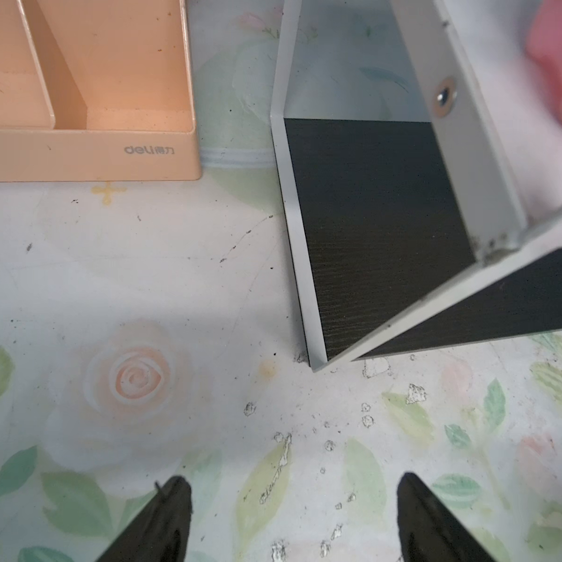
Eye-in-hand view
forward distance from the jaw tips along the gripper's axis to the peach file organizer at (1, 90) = 0.18 metres.
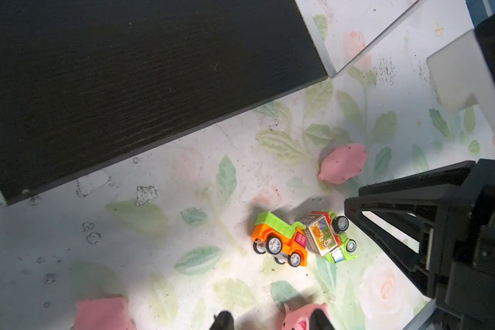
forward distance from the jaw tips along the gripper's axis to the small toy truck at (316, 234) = 0.10 metres.
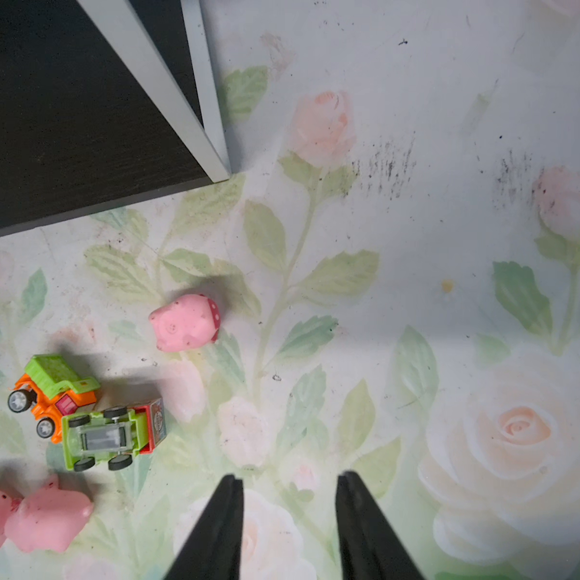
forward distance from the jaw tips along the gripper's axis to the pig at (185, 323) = 0.11 metres.
